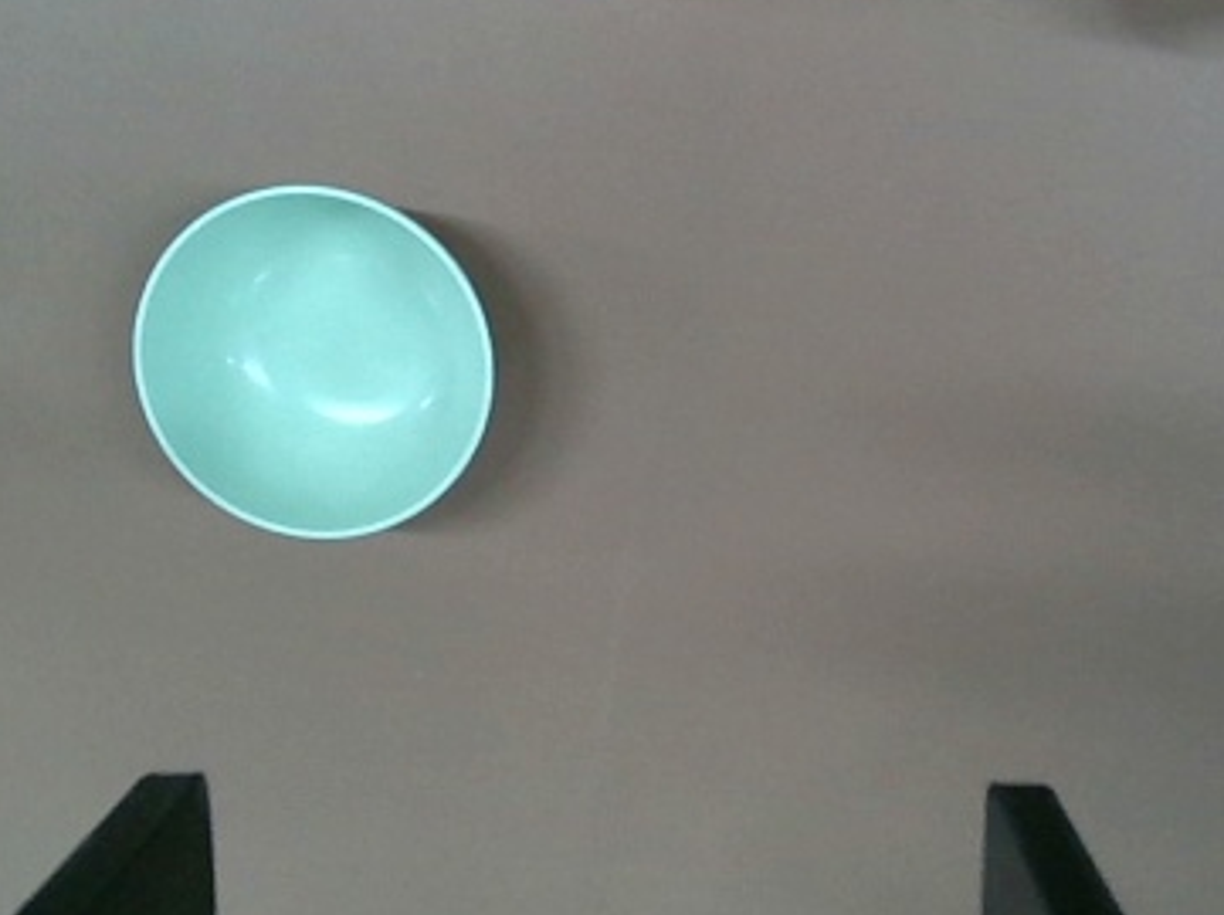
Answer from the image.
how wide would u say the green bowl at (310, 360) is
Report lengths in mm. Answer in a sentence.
The true width of the green bowl at (310, 360) is 134 mm.
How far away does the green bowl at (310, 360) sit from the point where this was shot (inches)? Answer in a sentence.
The range from the camera to the green bowl at (310, 360) is 21.1 in.
